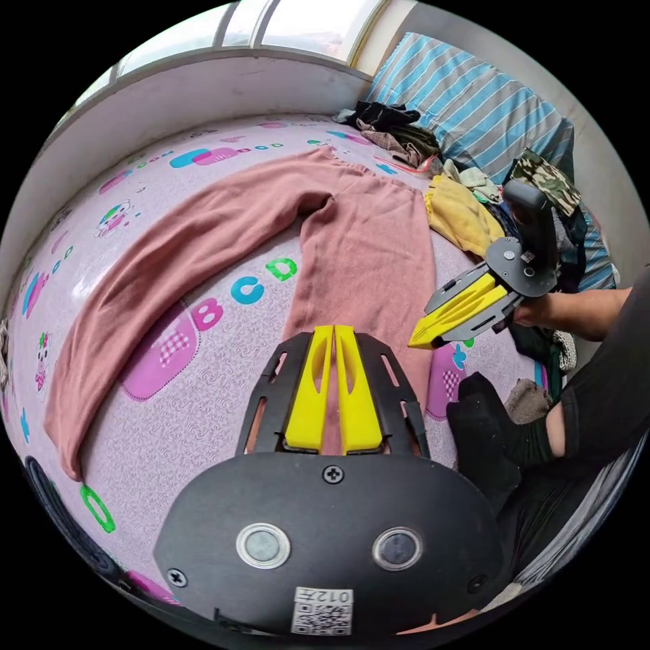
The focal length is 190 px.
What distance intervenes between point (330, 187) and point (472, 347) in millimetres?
468

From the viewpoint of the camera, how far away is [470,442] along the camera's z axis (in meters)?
0.190

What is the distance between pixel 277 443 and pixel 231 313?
0.698ft

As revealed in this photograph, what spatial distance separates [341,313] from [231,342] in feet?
0.497

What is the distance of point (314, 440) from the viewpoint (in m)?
0.062

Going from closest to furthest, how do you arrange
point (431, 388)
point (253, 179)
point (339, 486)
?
point (339, 486) < point (431, 388) < point (253, 179)

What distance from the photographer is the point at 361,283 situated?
0.292 metres

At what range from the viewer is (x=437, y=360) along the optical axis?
28.7 centimetres

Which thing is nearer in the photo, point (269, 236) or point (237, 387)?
point (237, 387)

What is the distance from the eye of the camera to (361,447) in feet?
0.202

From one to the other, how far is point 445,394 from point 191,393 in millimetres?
368

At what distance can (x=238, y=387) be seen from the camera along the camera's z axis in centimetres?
20.4

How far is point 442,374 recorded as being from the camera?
0.919 ft

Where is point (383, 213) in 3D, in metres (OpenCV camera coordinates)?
(0.133, -0.270, 0.382)

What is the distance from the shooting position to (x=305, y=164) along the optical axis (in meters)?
0.379

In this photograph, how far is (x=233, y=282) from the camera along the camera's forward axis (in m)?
0.249

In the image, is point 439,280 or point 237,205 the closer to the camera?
point 237,205

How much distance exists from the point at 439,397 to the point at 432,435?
6.1cm

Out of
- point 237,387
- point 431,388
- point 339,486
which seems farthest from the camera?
point 431,388

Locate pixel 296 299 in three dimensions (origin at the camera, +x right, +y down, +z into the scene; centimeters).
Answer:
(-4.1, -4.1, 25.3)

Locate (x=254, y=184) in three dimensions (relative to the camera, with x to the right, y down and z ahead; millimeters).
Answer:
(-152, -309, 317)

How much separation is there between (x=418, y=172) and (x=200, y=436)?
1.116 m

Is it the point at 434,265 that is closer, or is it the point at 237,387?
the point at 237,387
